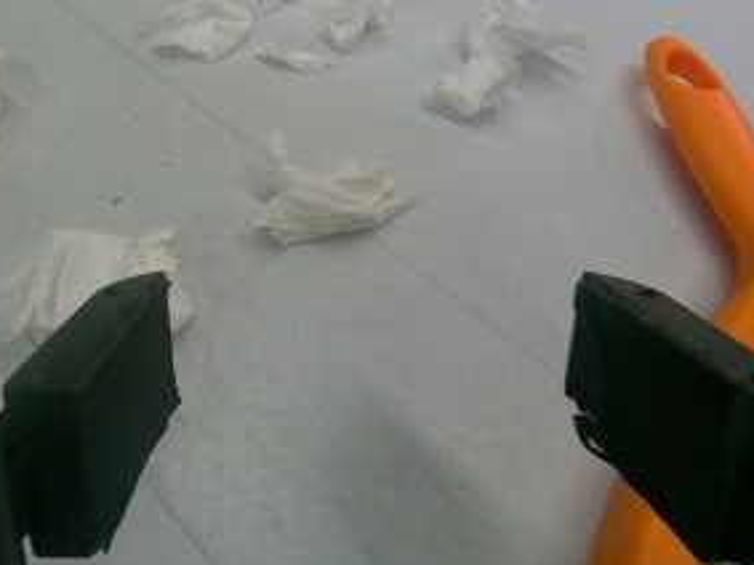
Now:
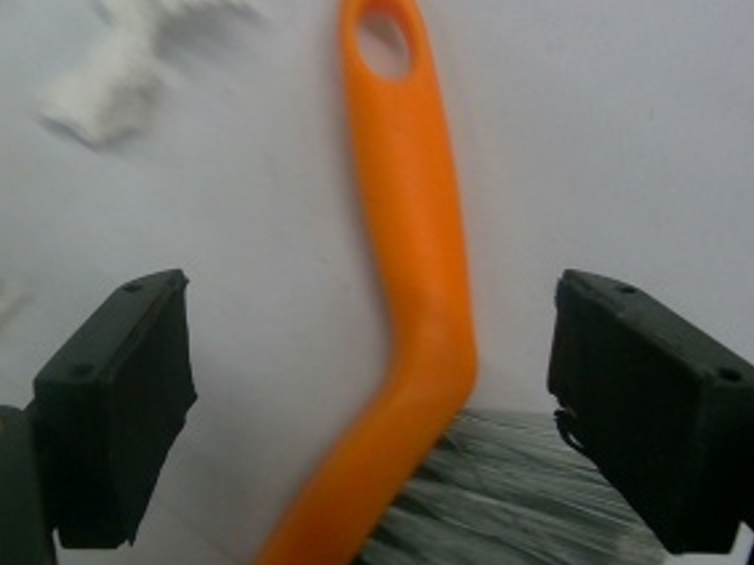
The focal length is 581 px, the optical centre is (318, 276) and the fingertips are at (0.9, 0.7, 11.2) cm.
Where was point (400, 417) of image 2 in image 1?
out of view
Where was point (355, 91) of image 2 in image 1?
[671, 102]
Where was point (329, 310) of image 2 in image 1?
[667, 244]
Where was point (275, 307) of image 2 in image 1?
[622, 238]
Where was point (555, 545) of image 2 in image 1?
out of view
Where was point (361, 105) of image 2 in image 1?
[677, 109]
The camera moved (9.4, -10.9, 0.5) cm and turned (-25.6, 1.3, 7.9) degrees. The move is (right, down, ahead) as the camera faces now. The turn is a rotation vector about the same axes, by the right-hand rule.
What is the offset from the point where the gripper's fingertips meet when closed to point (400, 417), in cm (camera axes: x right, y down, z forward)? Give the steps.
Match in image 1: out of view, so can't triangulate
Depth by eye ≈ 13.8 cm
Right of the camera = (x − centre x) × depth ÷ focal length = (400 − 318) × 13.8 ÷ 581 = 1.9 cm
Down from the camera = (y − centre y) × depth ÷ focal length = (417 − 276) × 13.8 ÷ 581 = 3.3 cm
Offset = (right, down, depth) − fingertips = (1.9, 3.3, 13.8) − (0.9, 0.7, 11.2) = (1.0, 2.6, 2.6) cm
Between the fingers? no
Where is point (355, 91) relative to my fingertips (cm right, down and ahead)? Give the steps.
Match in image 1: (671, 102)
Lens distortion: small
Corrected for the turn = (671, 102) rotated by (25.6, -1.3, -7.9) degrees = (705, -315)
Parallax in y = -315 − 91 = -406 px
Pixels from centre = -315 − 276 = -591 px
Depth = (focal length × move down − pixels from centre × move ahead) ÷ parallax = (581 × (-10.9) − (-591) × 0.5) ÷ (-406) = (-6332.9 − (-295.5)) ÷ (-406) = -6037.4 ÷ (-406) = 14.9 cm
Right of the camera = (x − centre x) × depth ÷ focal length = (355 − 318) × 14.9 ÷ 581 = 0.9 cm
Down from the camera = (y − centre y) × depth ÷ focal length = (91 − 276) × 14.9 ÷ 581 = -4.7 cm
Offset = (right, down, depth) − fingertips = (0.9, -4.7, 14.9) − (0.9, 0.7, 11.2) = (0.0, -5.4, 3.7) cm
Between the fingers? no
